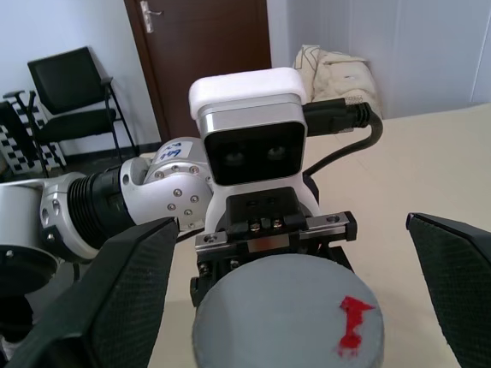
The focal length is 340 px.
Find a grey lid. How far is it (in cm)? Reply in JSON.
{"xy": [270, 322], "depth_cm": 7.8}
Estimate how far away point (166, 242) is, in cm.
9.0
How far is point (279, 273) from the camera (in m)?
0.091
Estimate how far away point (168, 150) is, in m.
0.237
